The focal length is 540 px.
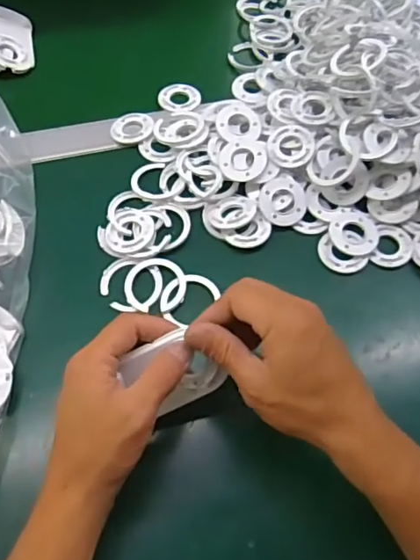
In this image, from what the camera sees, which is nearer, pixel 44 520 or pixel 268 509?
pixel 44 520

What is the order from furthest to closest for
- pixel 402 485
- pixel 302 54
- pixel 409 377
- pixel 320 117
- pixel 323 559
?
pixel 302 54 → pixel 320 117 → pixel 409 377 → pixel 323 559 → pixel 402 485

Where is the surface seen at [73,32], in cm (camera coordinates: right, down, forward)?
(-19.4, -35.4, 74.0)

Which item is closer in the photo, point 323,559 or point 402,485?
point 402,485

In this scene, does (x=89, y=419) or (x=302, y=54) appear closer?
(x=89, y=419)

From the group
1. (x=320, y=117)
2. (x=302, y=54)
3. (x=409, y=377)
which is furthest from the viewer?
(x=302, y=54)

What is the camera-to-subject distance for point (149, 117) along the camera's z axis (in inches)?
21.04

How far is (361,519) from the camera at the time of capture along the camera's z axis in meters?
0.379

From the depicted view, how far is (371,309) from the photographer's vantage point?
46.8 centimetres

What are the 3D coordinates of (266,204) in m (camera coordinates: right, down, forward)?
(0.052, -0.071, 0.486)

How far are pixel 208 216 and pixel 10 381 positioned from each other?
0.214 meters

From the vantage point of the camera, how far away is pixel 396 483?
0.316 meters

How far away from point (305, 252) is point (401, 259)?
0.086 metres

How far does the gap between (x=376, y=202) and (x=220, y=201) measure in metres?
0.147

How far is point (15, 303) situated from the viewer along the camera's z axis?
0.427 meters

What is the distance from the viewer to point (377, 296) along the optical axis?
470mm

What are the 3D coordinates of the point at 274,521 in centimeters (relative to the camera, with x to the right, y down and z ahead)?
(4.5, 16.6, 38.4)

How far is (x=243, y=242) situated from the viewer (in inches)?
18.73

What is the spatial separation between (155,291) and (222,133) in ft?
0.547

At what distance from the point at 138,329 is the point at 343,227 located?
22.6 centimetres

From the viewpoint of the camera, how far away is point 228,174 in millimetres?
487

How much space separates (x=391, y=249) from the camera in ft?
1.588

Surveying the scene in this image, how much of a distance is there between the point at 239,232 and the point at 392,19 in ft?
0.902
